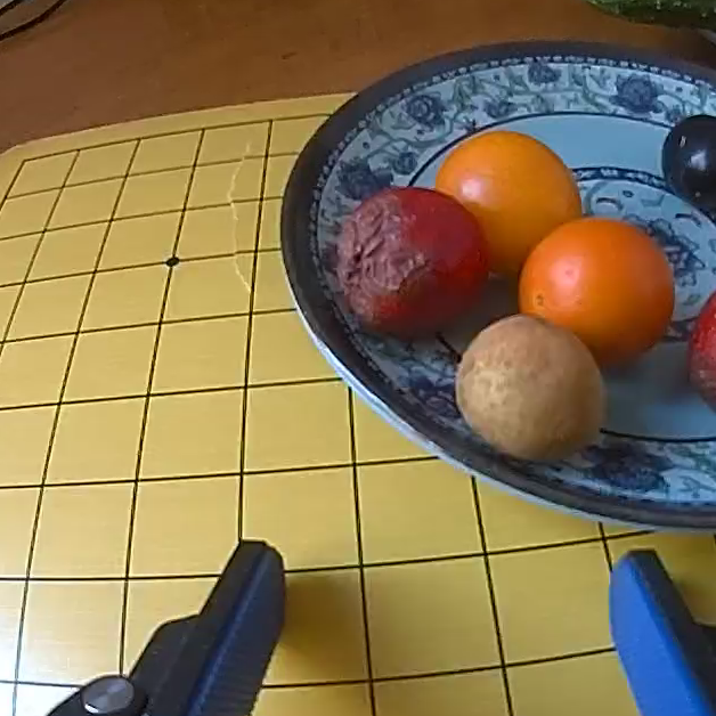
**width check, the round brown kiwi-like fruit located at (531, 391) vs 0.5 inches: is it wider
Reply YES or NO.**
YES.

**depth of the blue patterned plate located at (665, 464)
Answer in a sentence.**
The distance from the camera to the blue patterned plate located at (665, 464) is 5.1 inches.

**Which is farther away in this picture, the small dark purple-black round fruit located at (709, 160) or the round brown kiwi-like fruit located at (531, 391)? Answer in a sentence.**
Of the pair the small dark purple-black round fruit located at (709, 160) and the round brown kiwi-like fruit located at (531, 391), the one farther out is the small dark purple-black round fruit.

